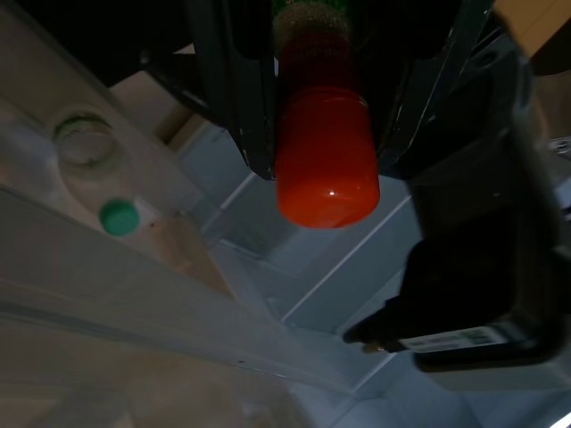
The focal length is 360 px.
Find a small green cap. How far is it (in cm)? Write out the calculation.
Position in the image: (118, 214)
Opposite edges: (103, 225), (134, 209)
Span in pixels = sqrt((134 - 103)^2 + (225 - 209)^2) = 35 px
True span: about 2.6 cm
Depth = focal length * true span / span in pixels = 360 * 2.6 / 35 = 26.7 cm
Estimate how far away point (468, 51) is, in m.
0.06
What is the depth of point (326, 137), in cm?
7.6
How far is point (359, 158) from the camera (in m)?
0.08
